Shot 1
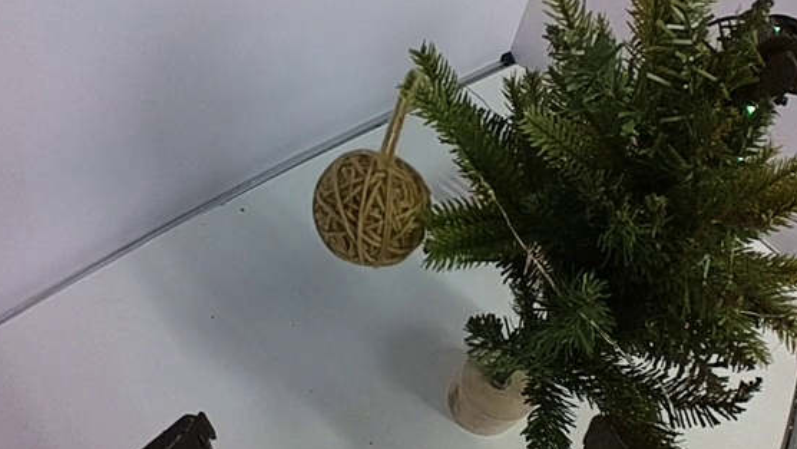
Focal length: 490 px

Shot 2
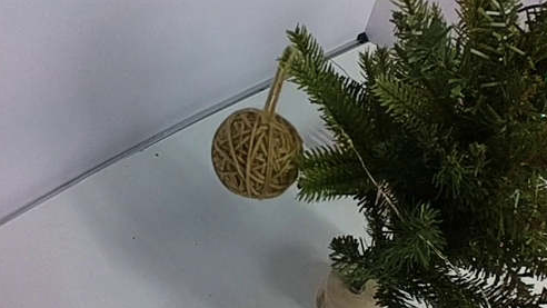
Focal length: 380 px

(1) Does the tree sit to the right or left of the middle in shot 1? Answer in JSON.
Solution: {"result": "right"}
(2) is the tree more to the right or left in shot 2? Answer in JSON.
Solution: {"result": "right"}
